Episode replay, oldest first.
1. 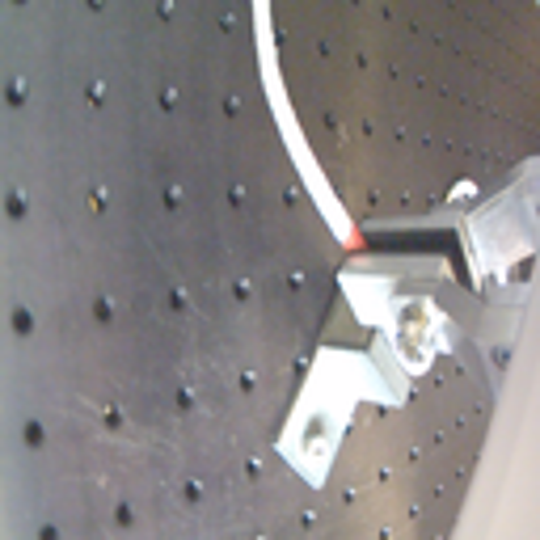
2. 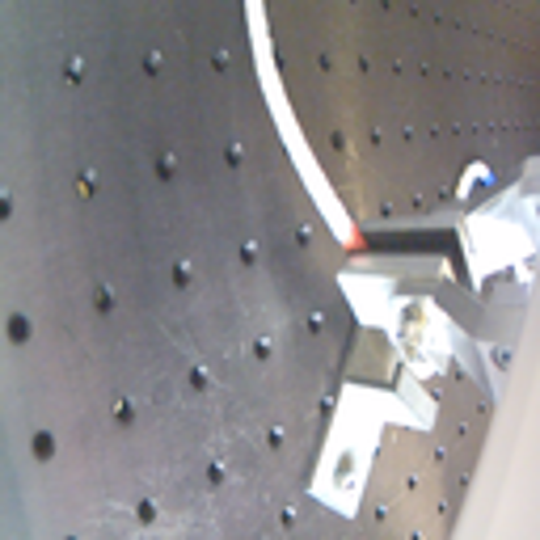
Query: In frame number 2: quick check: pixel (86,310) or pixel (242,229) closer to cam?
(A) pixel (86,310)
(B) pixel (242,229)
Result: (A)
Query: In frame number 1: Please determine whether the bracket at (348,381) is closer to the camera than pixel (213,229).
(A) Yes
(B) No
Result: (B)
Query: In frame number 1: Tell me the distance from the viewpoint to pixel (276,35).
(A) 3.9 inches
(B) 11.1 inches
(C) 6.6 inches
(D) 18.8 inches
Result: (C)
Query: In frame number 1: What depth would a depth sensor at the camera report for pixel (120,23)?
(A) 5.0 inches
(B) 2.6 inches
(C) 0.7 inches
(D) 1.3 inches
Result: (A)
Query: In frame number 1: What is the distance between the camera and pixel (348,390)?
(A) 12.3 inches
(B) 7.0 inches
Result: (B)
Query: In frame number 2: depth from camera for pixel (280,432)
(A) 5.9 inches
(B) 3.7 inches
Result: (A)
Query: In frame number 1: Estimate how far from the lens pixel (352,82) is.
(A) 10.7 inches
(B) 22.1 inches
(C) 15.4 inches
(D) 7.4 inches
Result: (D)
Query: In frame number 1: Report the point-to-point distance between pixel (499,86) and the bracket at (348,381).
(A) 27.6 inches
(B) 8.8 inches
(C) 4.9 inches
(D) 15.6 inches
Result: (B)
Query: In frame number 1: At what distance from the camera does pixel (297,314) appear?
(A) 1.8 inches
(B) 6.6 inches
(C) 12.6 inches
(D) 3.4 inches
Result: (B)
